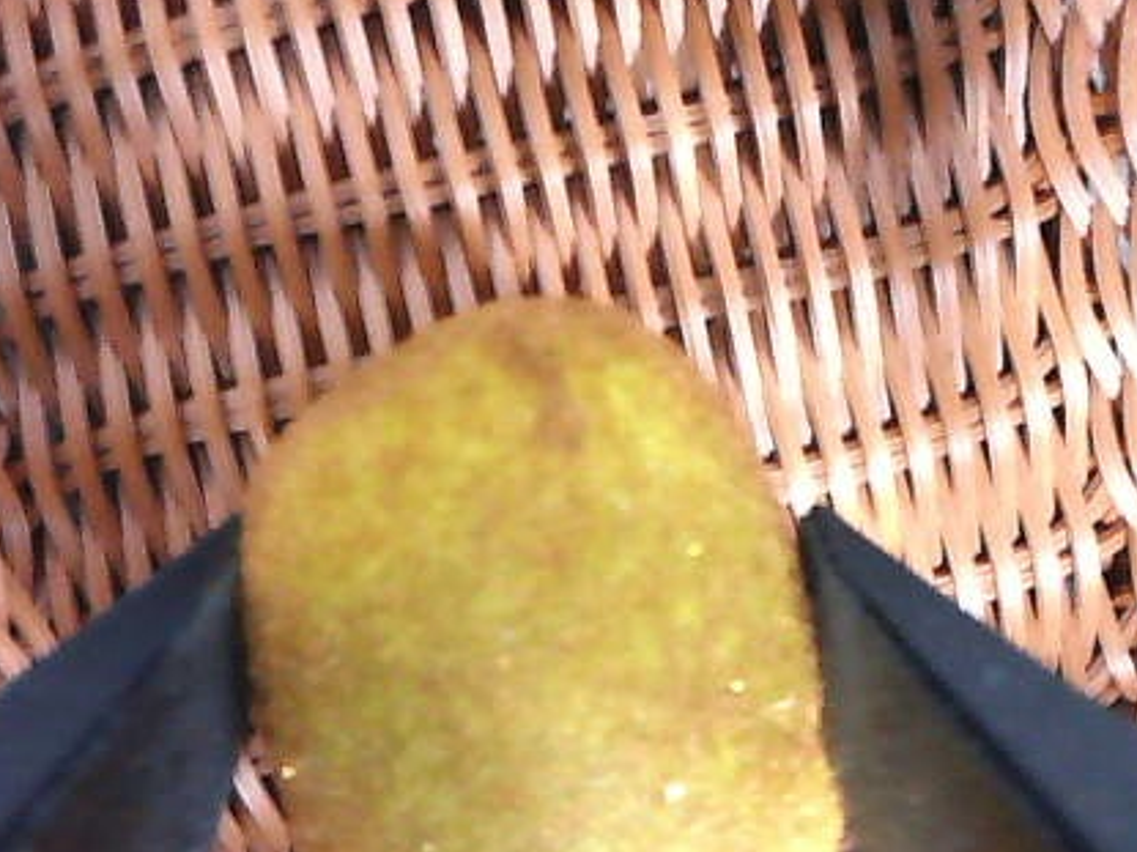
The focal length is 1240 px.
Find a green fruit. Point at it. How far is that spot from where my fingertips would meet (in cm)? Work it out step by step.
Where the fingertips would meet: at (546, 548), depth ≈ 12.3 cm
Green fruit: at (535, 669), depth ≈ 10.4 cm
Forward = object depth − fingertip depth = 10.4 − 12.3 = -1.9 cm
Right of the fingertips ≈ -0.1 cm
Down from the fingertips ≈ 0.6 cm
Straight-line distance = √(forward² + right² + down²) = √((-1.9)² + (-0.1)² + 0.6²) = 2.0 cm
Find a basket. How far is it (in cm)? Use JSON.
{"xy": [86, 108], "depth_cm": 14.9}
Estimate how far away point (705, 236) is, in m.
0.154
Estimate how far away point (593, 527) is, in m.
0.106
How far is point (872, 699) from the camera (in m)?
0.100
